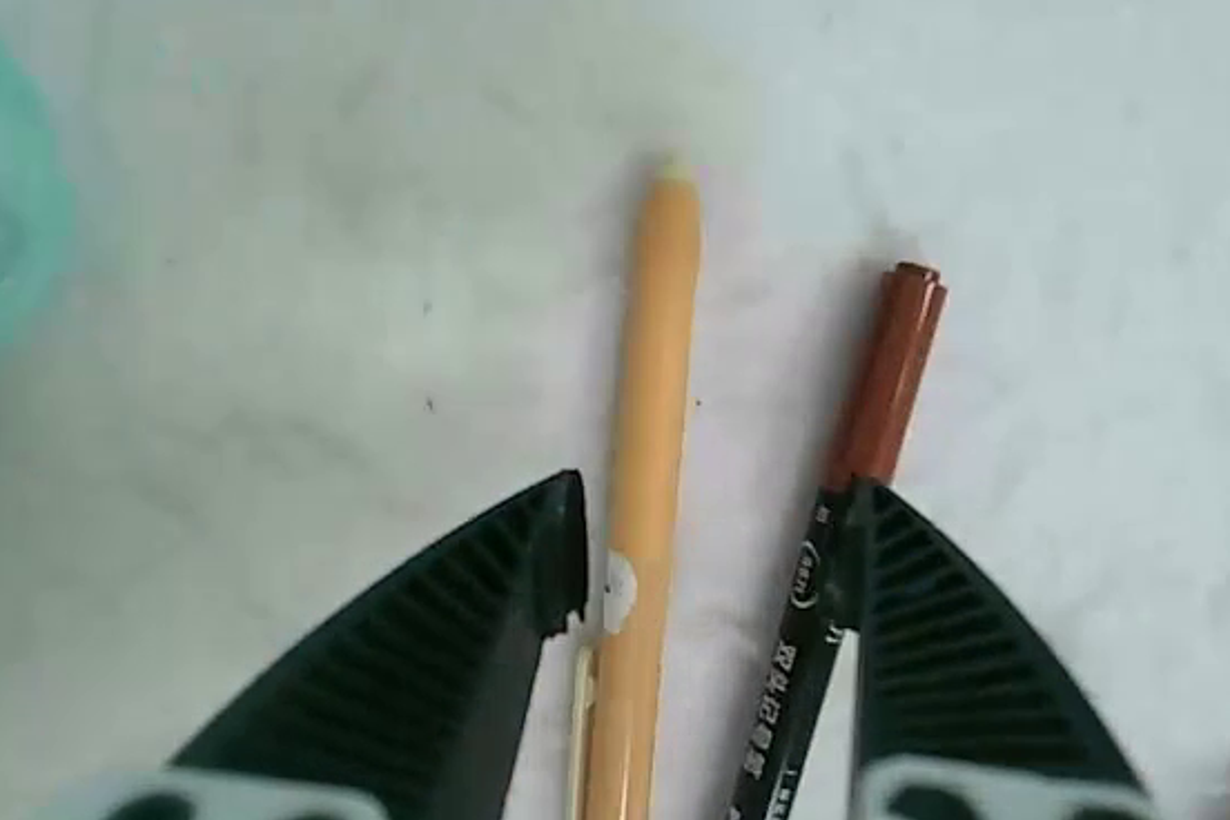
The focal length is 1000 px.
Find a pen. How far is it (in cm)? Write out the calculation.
Pixel: (640, 455)
Endpoints: (609, 523), (672, 528)
Span in pixels = sqrt((672 - 609)^2 + (528 - 523)^2) = 63 px
Physical span: about 1.1 cm
Depth = focal length * physical span / span in pixels = 1000 * 1.1 / 63 = 17.5 cm
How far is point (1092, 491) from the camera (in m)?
0.180
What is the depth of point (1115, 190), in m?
0.176
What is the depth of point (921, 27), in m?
0.171
